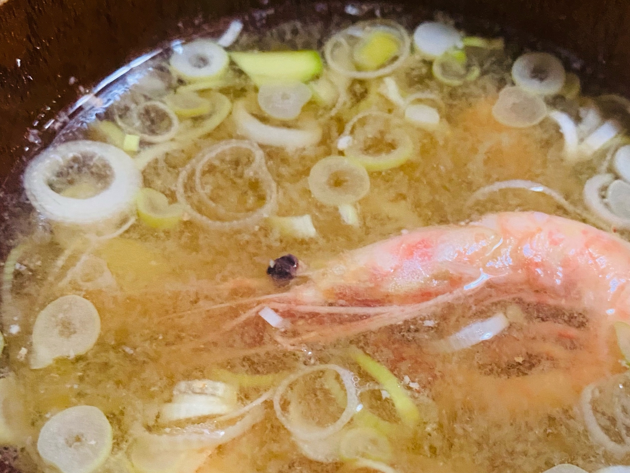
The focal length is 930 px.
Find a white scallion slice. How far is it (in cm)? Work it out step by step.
Location: (82, 182)
Edges: (23, 184), (139, 181)
Size in the image = √((139 - 23)² + (184 - 181)²) = 116 px
Physical size ≈ 1.7 cm
Distance = focal length × physical size / size in the image = 930 × 1.7 / 116 = 13.6 cm
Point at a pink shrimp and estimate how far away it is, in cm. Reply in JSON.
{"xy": [486, 266], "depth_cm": 13.1}
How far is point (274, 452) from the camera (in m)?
0.119
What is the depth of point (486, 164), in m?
0.140
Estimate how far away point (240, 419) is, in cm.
12.0
